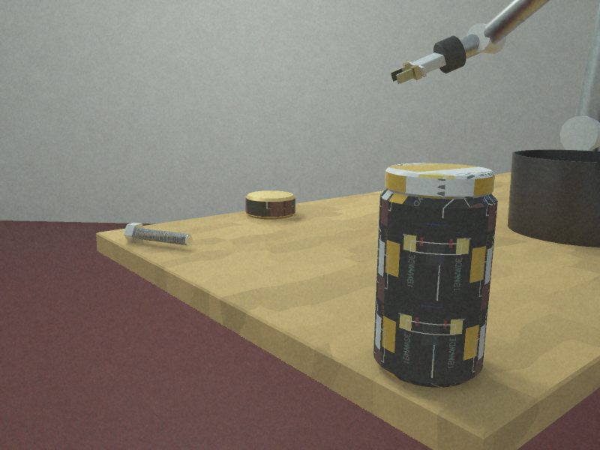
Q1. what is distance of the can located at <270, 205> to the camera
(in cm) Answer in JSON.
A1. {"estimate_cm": 89.1}

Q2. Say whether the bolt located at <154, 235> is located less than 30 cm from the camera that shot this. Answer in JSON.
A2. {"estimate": false}

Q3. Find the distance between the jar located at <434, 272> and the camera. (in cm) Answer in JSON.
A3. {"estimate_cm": 35.4}

